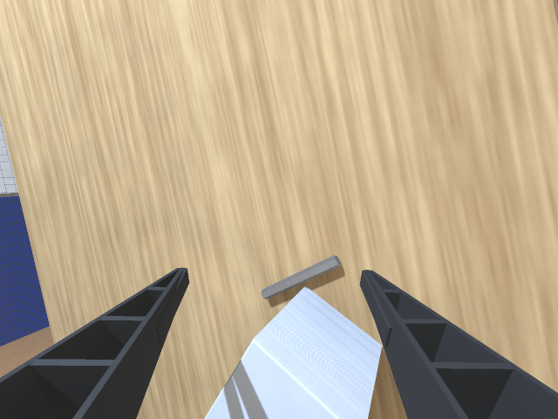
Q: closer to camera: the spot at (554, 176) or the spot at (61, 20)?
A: spot at (554, 176)
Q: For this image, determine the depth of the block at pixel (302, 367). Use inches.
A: 5.1
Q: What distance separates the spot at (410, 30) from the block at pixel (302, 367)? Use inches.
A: 7.1
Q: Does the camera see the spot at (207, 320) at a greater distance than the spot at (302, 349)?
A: Yes
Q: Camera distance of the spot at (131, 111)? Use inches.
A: 9.9
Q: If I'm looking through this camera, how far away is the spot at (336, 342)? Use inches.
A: 6.2
